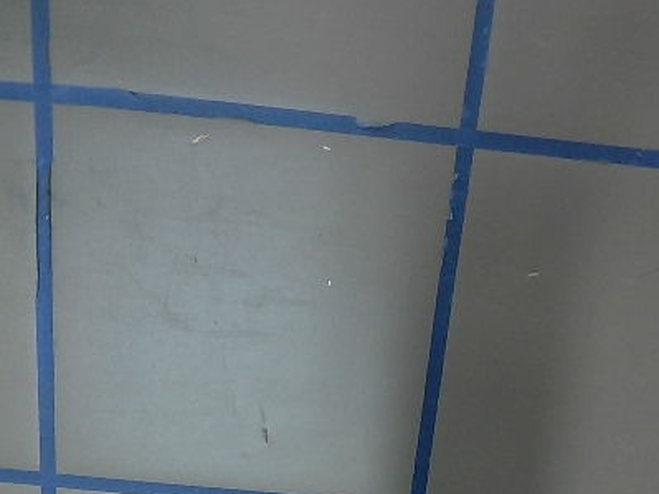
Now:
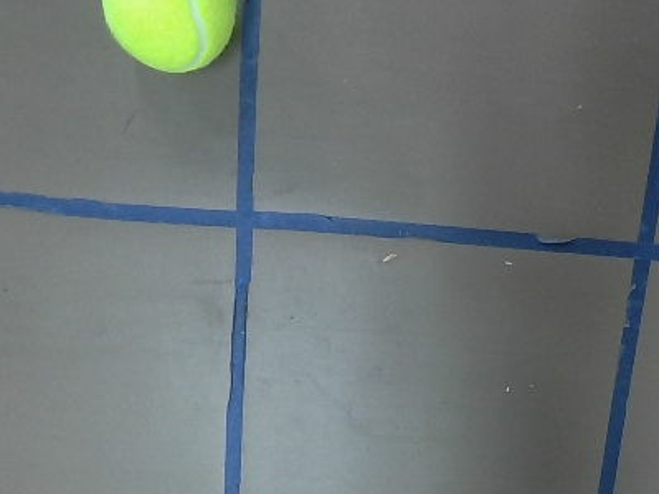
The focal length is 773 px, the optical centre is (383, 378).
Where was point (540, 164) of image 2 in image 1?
[357, 40]
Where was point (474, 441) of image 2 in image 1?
[297, 338]
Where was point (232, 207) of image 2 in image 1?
[27, 79]
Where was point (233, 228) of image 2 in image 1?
[30, 103]
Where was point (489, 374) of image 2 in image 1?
[310, 266]
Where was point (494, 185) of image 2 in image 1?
[308, 62]
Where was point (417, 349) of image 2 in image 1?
[233, 239]
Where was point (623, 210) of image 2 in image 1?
[444, 94]
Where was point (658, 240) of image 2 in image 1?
[481, 126]
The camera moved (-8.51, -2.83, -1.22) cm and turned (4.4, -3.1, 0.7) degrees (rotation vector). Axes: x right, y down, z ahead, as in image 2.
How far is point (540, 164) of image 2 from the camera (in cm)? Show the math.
Match in image 1: (357, 40)
Lens distortion: small
Without the rotation = (357, 40) rotated by (-4.4, 3.1, -0.7) degrees = (395, 109)
Parallax in x = 395 - 540 = -145 px
Pixels from centre = 395 - 383 = 12 px
Depth = (focal length * move right - pixels from centre * move ahead) / parallax = (773 * (-8.51) - 12 * (-1.22)) / (-145) = (-6578.23 - (-14.64)) / (-145) = -6563.59 / (-145) = 45.3 cm
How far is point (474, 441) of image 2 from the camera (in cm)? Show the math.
Match in image 1: (297, 338)
Lens distortion: small
Without the rotation = (297, 338) rotated by (-4.4, 3.1, -0.7) degrees = (339, 398)
Parallax in x = 339 - 474 = -135 px
Pixels from centre = 339 - 383 = -44 px
Depth = (focal length * move right - pixels from centre * move ahead) / parallax = (773 * (-8.51) - (-44) * (-1.22)) / (-135) = (-6578.23 - 53.68) / (-135) = -6631.91 / (-135) = 49.1 cm
